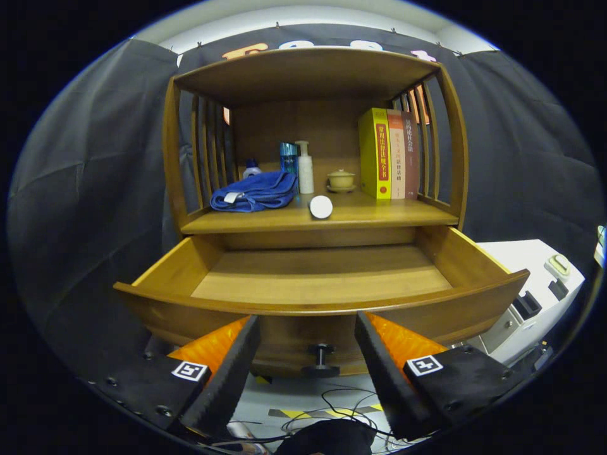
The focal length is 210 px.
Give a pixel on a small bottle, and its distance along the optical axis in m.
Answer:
(251, 168), 0.617 m

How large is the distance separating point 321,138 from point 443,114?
656mm

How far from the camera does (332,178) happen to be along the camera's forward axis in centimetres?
58.4

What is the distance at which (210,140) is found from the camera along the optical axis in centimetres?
47.6

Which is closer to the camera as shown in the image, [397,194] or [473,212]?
[397,194]

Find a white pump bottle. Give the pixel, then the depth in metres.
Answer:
(305, 167), 0.601 metres

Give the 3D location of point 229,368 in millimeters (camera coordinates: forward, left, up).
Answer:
(69, 35, -74)

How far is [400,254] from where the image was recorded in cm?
43.6

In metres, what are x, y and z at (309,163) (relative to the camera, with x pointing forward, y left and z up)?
(0.602, -0.018, 0.222)

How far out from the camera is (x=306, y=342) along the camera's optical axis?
14.9 centimetres

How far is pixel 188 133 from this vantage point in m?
0.909

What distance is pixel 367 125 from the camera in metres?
0.482

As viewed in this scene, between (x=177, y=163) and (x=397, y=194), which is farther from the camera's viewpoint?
(x=397, y=194)

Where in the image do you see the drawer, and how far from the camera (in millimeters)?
(319, 284), 366 millimeters

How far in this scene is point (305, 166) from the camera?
0.600 m

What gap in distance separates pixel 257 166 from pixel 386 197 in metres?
0.408

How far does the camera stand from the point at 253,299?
334 mm

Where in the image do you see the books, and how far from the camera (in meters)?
(389, 155), 0.456 meters

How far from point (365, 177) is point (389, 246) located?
0.817 feet

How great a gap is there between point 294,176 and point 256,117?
32.0cm

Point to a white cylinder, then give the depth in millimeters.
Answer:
(320, 206), 336 millimeters

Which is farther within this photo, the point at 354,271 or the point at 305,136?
the point at 305,136

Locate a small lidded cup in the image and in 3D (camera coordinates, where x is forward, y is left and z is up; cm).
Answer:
(341, 180), at (57.3, -10.9, 15.5)
